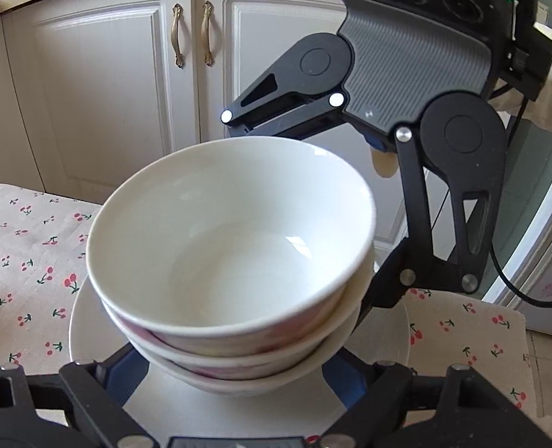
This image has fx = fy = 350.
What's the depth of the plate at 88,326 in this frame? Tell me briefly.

Roughly 16cm from the viewpoint.

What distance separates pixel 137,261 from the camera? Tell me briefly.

I'd estimate 13cm.

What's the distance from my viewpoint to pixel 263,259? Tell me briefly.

Roughly 16cm.

